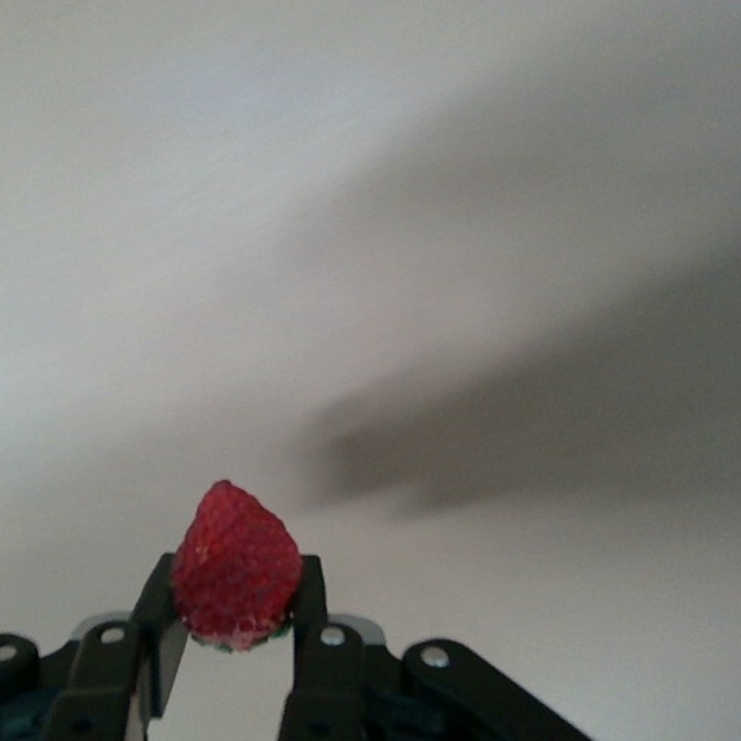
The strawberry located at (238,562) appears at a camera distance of 130 mm.
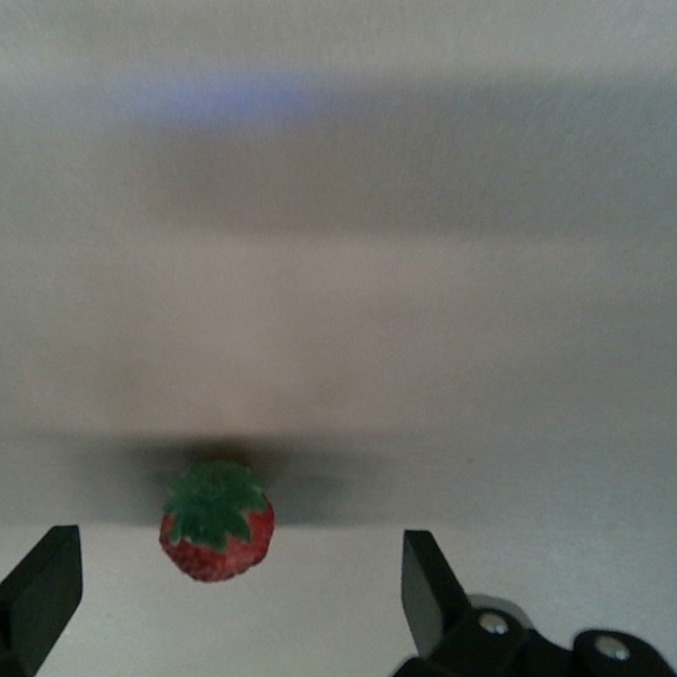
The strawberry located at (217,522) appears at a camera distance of 142 mm.
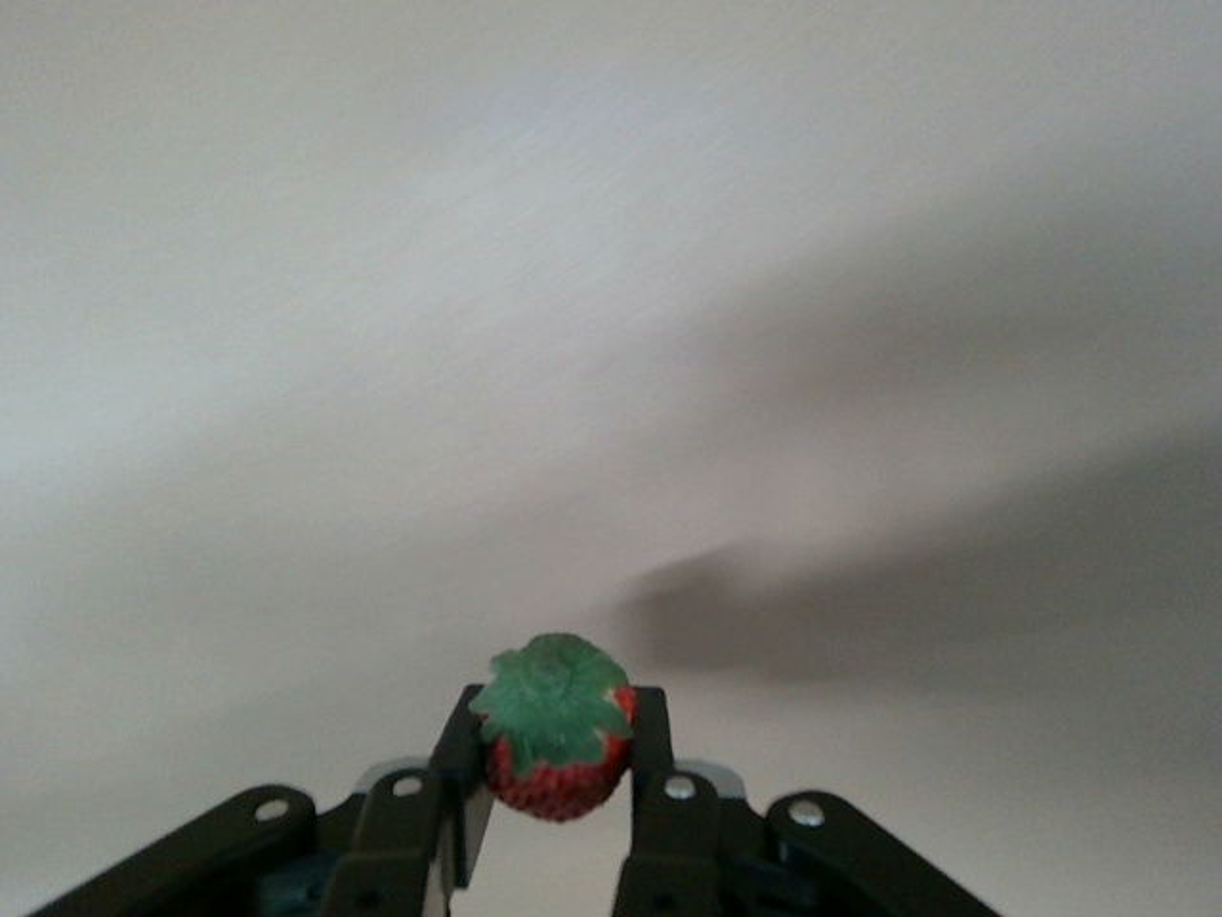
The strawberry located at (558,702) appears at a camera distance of 135 mm.
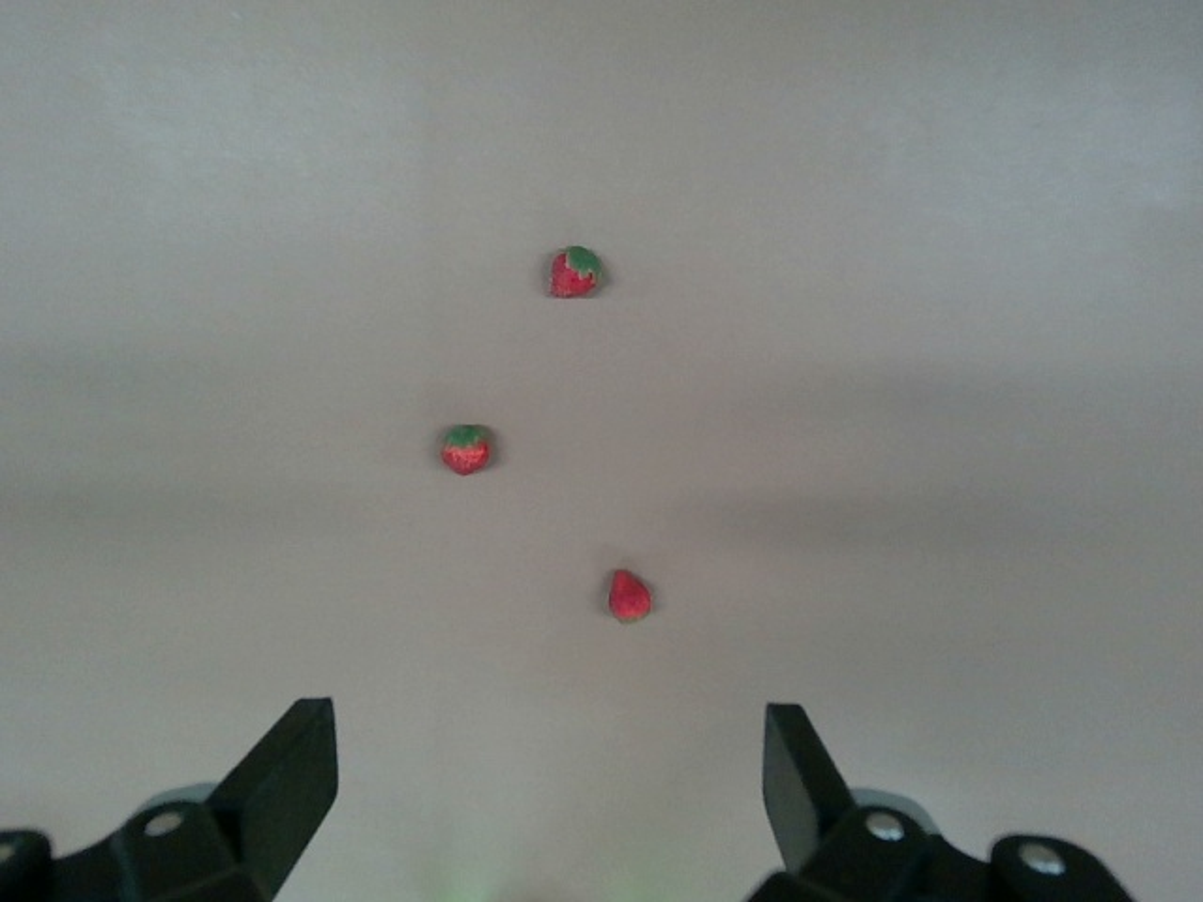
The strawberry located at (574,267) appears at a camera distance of 457 mm.
